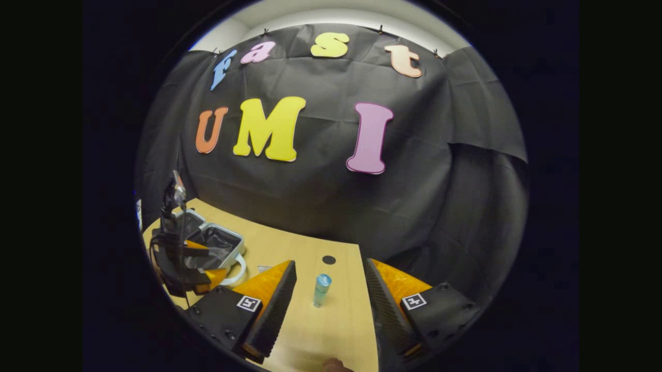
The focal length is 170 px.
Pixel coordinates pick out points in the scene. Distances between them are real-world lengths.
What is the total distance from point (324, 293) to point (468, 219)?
2.265ft

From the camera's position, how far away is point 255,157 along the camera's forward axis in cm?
74.6

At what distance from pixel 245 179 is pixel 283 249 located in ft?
1.431

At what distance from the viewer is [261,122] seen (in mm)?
684

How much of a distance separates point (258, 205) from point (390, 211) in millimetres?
651

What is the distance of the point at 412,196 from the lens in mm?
737

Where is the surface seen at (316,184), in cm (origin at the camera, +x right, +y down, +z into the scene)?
(-4.3, -9.0, 74.2)

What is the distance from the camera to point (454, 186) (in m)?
0.664

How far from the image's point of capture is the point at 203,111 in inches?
27.98

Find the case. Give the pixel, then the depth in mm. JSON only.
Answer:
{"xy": [209, 240], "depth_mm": 561}

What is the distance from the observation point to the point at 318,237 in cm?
84.6

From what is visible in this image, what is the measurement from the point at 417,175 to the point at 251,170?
0.788 m

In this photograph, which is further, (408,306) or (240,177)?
(240,177)

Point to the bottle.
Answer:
[320,291]

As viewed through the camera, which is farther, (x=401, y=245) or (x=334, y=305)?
(x=401, y=245)

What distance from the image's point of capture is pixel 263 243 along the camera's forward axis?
0.709 metres

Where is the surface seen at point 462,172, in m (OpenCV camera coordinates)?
(0.649, -0.159, 0.613)

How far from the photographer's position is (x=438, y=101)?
1.905 feet

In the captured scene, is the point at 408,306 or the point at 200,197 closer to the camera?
the point at 408,306
